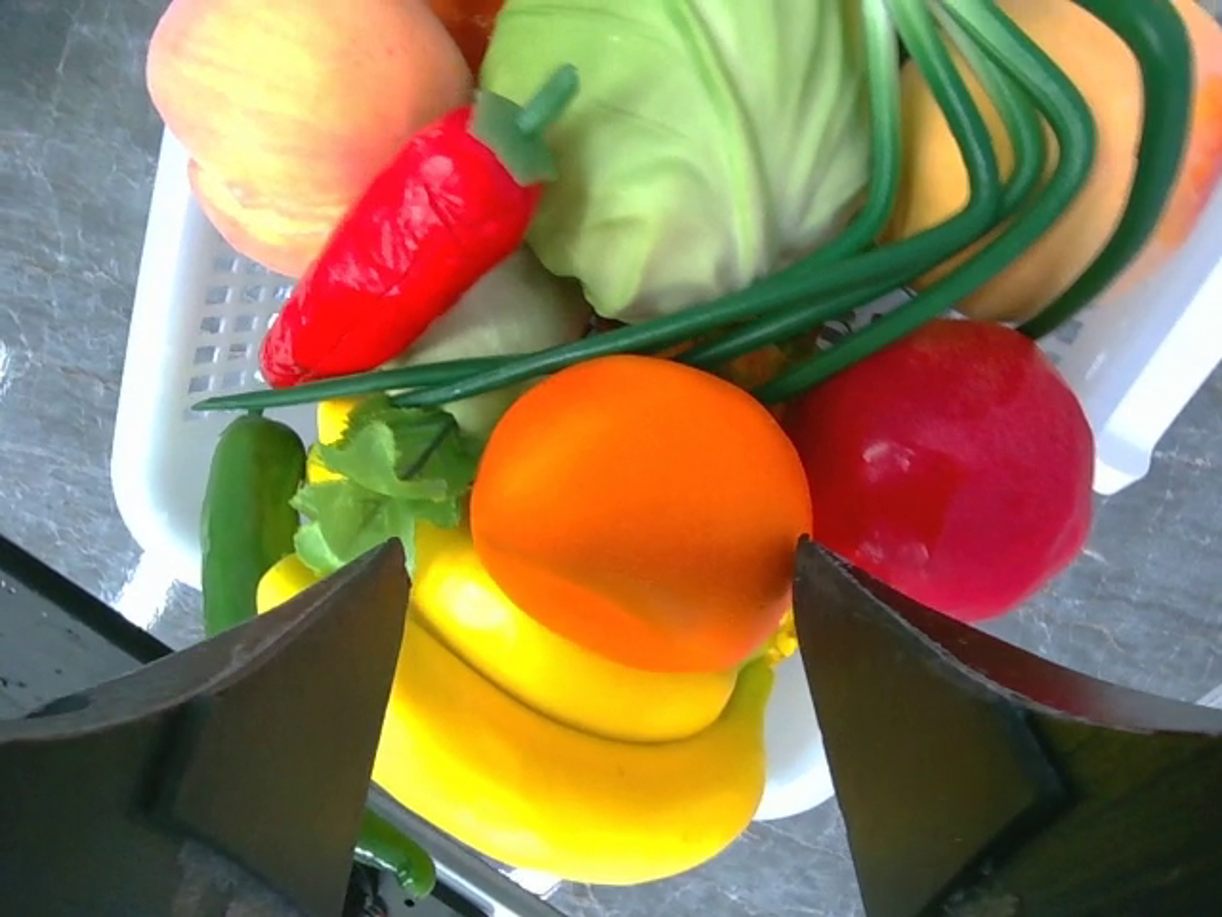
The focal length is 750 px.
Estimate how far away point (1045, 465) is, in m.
0.157
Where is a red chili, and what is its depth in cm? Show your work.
Pixel: (447, 211)
Endpoints: (374, 180), (474, 280)
Apparent size = √((474 - 374)² + (280 - 180)²) = 141 px
Physical size ≈ 3.0 cm
Distance from the camera = focal length · physical size / apparent size = 750 · 3.0 / 141 = 16.0 cm
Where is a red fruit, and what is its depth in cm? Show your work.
Pixel: (948, 449)
Endpoints: (880, 353), (1019, 601)
Apparent size = √((1019 - 880)² + (601 - 353)²) = 284 px
Physical size ≈ 6.3 cm
Distance from the camera = focal length · physical size / apparent size = 750 · 6.3 / 284 = 16.6 cm
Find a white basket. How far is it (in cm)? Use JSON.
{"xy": [1135, 354], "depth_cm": 19.2}
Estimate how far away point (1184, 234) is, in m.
0.153
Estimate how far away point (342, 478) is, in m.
0.181
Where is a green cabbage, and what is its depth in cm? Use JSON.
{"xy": [711, 142], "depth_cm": 15.4}
